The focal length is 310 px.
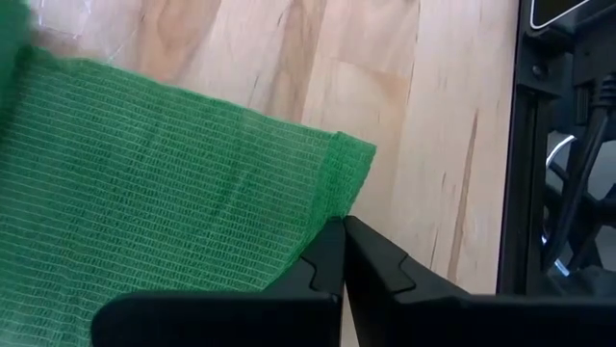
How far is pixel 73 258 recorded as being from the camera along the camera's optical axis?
0.107 metres

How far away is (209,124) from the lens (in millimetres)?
121

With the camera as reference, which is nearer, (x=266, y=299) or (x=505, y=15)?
(x=266, y=299)

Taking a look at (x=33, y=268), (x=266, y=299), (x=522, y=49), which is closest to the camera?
(x=266, y=299)

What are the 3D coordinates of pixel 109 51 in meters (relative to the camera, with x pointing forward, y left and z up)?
(0.119, 0.077, 0.048)

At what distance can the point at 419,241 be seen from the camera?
130 millimetres

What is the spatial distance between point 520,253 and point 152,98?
16.8cm

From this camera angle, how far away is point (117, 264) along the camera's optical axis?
108 mm

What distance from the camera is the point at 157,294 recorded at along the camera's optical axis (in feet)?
0.117

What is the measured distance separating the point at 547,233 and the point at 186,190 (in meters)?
0.155

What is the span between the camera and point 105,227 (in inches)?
4.32

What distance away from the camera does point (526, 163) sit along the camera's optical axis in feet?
0.477

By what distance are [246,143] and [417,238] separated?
8.0 cm

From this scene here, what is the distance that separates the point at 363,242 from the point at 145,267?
0.079 m

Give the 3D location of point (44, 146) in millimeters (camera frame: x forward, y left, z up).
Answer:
(110, 95, 11)

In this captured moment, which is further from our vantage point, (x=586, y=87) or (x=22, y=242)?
(x=586, y=87)

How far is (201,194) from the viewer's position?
0.116 metres
